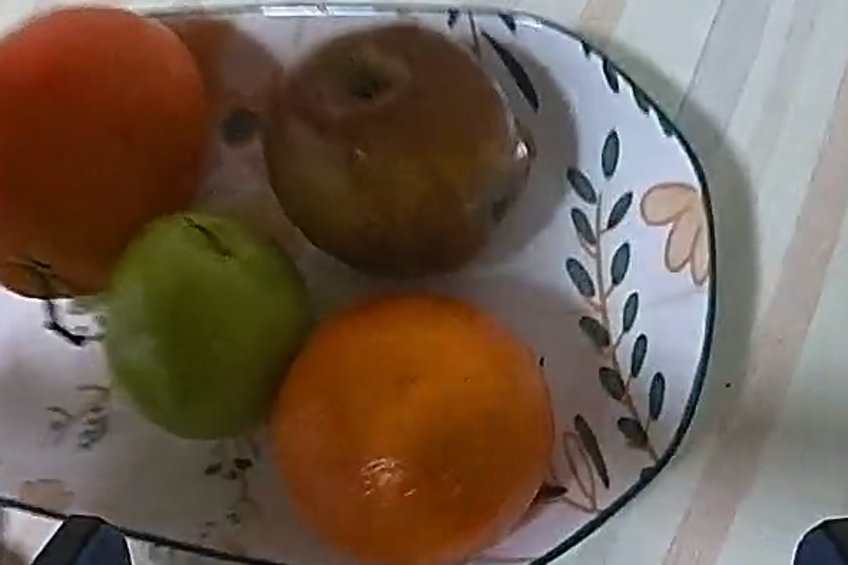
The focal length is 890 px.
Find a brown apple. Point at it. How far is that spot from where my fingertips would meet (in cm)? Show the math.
Where the fingertips would meet: pixel (465, 526), depth: about 12.9 cm
Brown apple: pixel (394, 149), depth: about 19.6 cm
Ahead = object depth - fingertip depth = 19.6 - 12.9 = 6.7 cm
Right of the fingertips: about -1.5 cm
Down from the fingertips: about -6.6 cm
Straight-line distance = sqrt(ahead^2 + right^2 + down^2) = sqrt(6.7^2 + (-1.5)^2 + (-6.6)^2) = 9.5 cm
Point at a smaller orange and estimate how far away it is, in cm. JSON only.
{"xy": [416, 425], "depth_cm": 18.1}
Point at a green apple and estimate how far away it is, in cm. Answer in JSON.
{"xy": [208, 324], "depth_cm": 19.8}
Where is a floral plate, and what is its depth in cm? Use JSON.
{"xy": [652, 228], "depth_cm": 22.5}
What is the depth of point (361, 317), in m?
0.197
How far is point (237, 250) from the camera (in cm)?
20.2
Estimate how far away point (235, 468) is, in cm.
23.4
